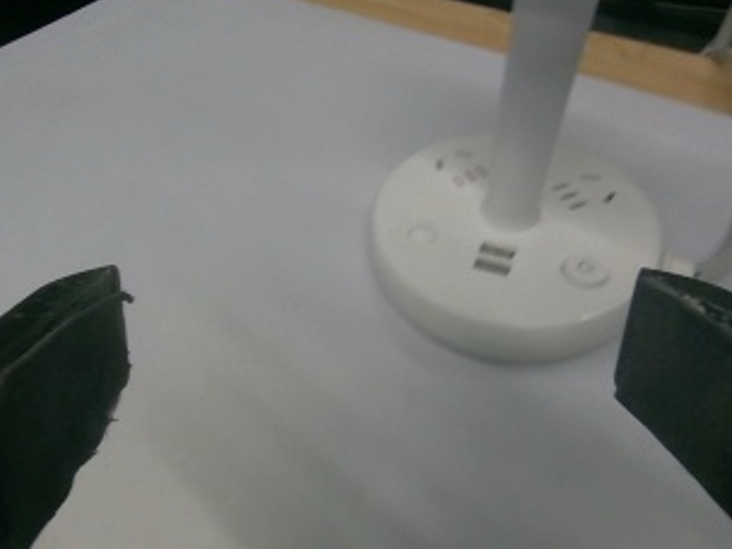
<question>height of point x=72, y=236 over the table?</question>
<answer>Point x=72, y=236 is 0.0 cm above the table.</answer>
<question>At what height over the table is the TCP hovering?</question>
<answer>The tool tip's height over the table is 10.1 cm.</answer>
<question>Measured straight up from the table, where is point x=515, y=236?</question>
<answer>Point x=515, y=236 is 3.0 cm above the table.</answer>
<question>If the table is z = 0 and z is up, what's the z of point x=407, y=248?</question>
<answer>Relative to the table, the height of point x=407, y=248 is 2.9 cm.</answer>
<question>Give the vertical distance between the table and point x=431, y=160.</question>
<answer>Point x=431, y=160 is 3.0 cm above the table.</answer>
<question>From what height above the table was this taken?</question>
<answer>The camera is 19.1 cm above the table.</answer>
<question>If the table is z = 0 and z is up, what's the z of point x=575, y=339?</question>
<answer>Point x=575, y=339 is 2.1 cm above the table.</answer>
